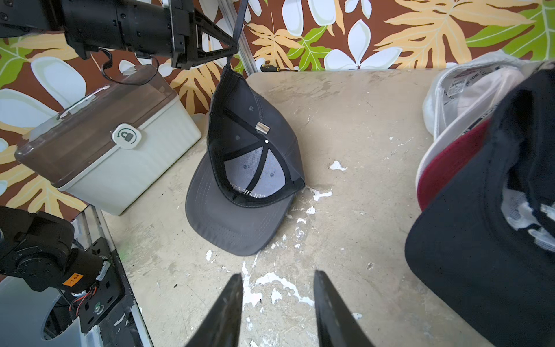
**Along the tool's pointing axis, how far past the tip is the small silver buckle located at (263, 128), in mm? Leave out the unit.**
268

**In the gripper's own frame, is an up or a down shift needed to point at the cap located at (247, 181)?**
down

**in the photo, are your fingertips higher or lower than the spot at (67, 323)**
higher

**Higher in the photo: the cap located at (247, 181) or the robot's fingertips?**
the cap located at (247, 181)

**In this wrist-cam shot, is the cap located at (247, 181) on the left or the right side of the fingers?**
left

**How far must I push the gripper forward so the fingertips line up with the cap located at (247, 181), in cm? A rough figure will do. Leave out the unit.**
26

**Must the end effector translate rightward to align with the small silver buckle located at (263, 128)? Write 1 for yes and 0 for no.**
0

